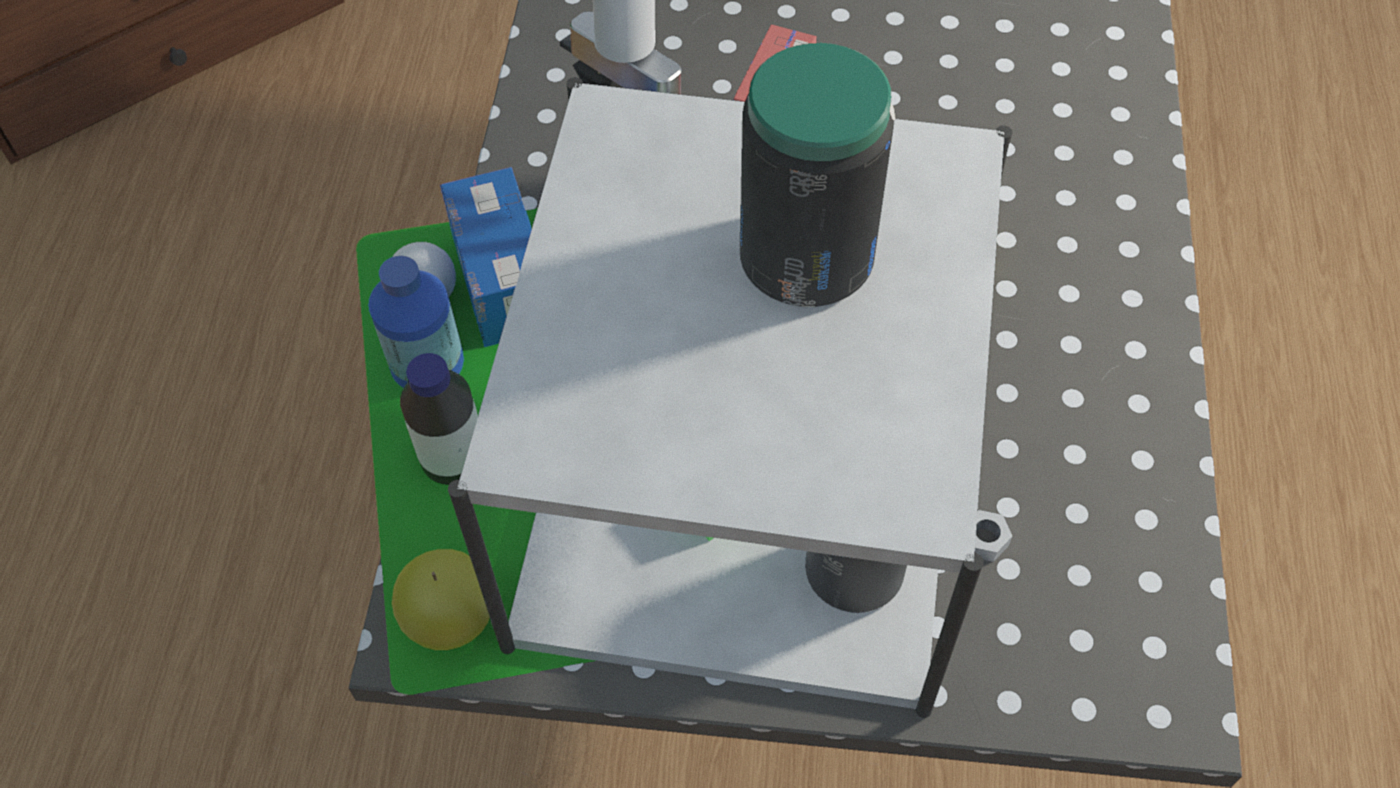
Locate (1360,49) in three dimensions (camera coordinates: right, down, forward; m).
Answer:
(1.101, -0.574, 2.430)

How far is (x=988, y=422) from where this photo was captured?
1.175 meters

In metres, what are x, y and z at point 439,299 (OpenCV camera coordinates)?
(-0.202, -0.073, 1.132)

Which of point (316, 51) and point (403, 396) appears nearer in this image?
point (403, 396)

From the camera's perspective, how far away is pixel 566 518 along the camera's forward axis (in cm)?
111.3

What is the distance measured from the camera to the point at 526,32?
1.418 metres

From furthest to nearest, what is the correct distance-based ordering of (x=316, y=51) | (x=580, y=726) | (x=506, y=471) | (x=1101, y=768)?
(x=316, y=51), (x=580, y=726), (x=1101, y=768), (x=506, y=471)

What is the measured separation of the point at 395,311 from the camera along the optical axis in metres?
1.117

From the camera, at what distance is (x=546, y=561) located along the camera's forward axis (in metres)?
1.094

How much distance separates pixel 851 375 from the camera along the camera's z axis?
91.0cm

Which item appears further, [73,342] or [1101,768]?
[73,342]

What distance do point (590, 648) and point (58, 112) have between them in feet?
5.508

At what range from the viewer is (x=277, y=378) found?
2104 mm

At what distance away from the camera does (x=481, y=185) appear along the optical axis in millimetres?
1222

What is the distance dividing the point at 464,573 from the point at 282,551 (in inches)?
39.35

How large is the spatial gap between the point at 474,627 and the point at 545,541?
9.3cm

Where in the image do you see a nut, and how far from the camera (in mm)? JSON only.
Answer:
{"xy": [999, 531], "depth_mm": 1109}

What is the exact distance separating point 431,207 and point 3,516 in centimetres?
75.6
